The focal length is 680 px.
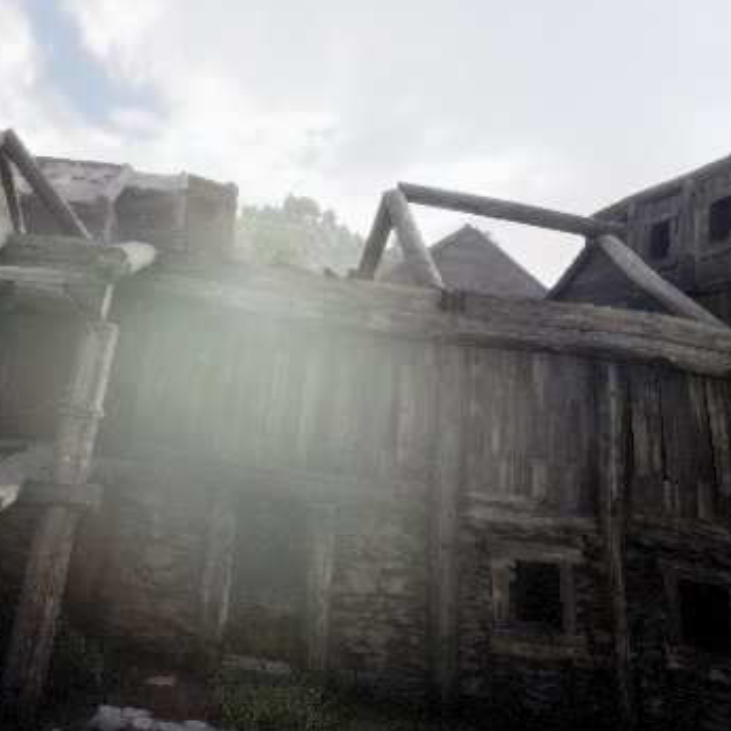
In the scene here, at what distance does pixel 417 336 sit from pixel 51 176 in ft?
67.1

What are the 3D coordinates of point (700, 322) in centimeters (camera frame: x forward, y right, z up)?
(1137, 502, 77)

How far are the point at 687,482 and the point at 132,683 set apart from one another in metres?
8.18

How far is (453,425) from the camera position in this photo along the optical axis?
10.4 m

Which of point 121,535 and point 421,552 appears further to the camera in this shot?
point 421,552

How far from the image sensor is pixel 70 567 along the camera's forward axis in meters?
9.29

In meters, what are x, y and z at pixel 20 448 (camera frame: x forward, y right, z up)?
(8.05, -4.29, -1.04)

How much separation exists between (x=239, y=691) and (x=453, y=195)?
11.0 m

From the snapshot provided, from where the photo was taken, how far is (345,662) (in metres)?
9.95

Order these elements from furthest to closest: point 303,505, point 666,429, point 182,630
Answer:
point 303,505 → point 666,429 → point 182,630

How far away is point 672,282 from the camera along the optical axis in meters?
17.8

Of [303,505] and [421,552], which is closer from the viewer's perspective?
[421,552]

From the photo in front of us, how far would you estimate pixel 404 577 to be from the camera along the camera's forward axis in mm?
10167

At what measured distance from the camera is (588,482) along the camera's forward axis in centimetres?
1088

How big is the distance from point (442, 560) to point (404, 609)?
2.78ft

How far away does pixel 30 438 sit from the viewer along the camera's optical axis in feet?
29.6

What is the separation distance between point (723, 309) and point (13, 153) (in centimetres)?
1611

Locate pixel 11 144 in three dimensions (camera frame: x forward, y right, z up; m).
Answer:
(13.82, -8.05, 4.98)

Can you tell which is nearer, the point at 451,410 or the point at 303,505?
the point at 451,410

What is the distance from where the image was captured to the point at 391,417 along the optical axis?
10331mm

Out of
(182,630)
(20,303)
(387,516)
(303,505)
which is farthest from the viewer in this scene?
(303,505)

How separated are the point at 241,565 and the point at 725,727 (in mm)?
7791

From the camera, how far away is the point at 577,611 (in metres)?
10.6
